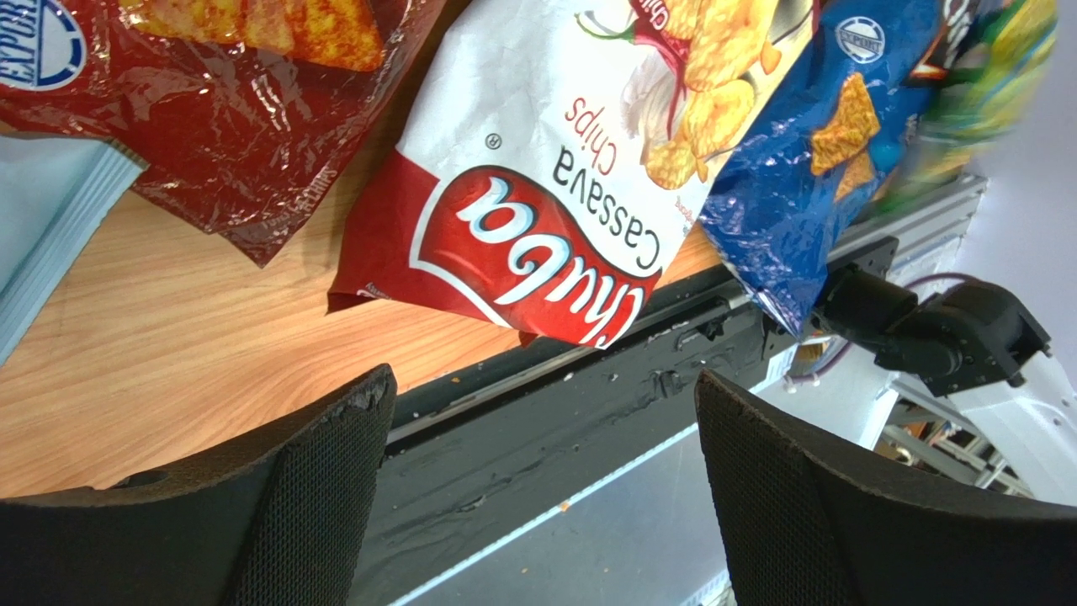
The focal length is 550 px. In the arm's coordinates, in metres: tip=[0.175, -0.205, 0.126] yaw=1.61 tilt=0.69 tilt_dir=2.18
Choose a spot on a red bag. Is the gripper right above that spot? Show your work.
Red bag: at (237, 89)
Going straight down, the gripper lands at: (442, 286)
Error right in the picture ≈ -0.047 m
Error up in the picture ≈ 0.068 m
Picture right, in the arm's axes = (cos(yaw), sin(yaw)) = (cos(1.61), sin(1.61)) = (-0.039, 0.999)
Picture up, in the arm's axes = (-sin(yaw), cos(yaw)) = (-0.999, -0.039)
Move = error right × picture right + error up × picture up = -0.047 × (-0.039, 0.999) + 0.068 × (-0.999, -0.039) = (-0.066, -0.050) m
Target = tip + move = (0.175, -0.205) + (-0.066, -0.050) = (0.109, -0.255) m
Distance to move = √((-0.066)² + (-0.050)²) = 0.083 m
Lined up (within 0.02 m)? 0.083 ≥ 0.02, so no
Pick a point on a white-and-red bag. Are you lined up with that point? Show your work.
White-and-red bag: at (528, 204)
Going straight down, the gripper lands at: (442, 286)
Error right in the picture ≈ 0.036 m
Error up in the picture ≈ 0.024 m
Picture right, in the arm's axes = (cos(yaw), sin(yaw)) = (cos(1.61), sin(1.61)) = (-0.039, 0.999)
Picture up, in the arm's axes = (-sin(yaw), cos(yaw)) = (-0.999, -0.039)
Move = error right × picture right + error up × picture up = 0.036 × (-0.039, 0.999) + 0.024 × (-0.999, -0.039) = (-0.025, 0.035) m
Target = tip + move = (0.175, -0.205) + (-0.025, 0.035) = (0.150, -0.170) m
Distance to move = √((-0.025)² + 0.035²) = 0.043 m
Lined up (within 0.02 m)? 0.043 ≥ 0.02, so no
